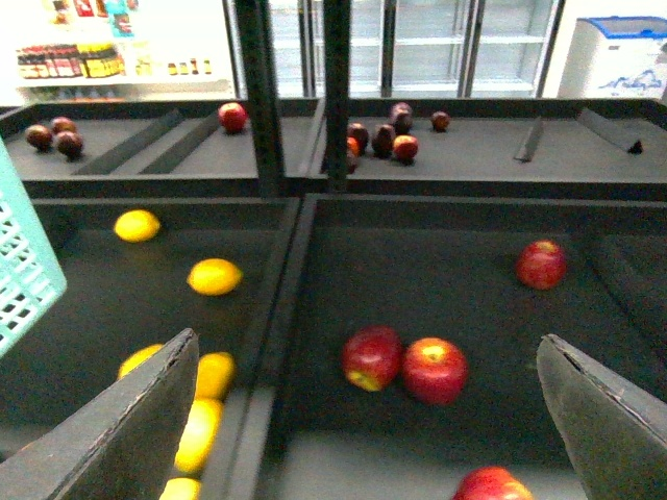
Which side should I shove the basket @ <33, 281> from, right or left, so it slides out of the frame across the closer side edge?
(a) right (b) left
a
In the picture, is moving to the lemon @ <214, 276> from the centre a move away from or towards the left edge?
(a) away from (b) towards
b
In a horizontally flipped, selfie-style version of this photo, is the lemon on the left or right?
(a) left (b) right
b
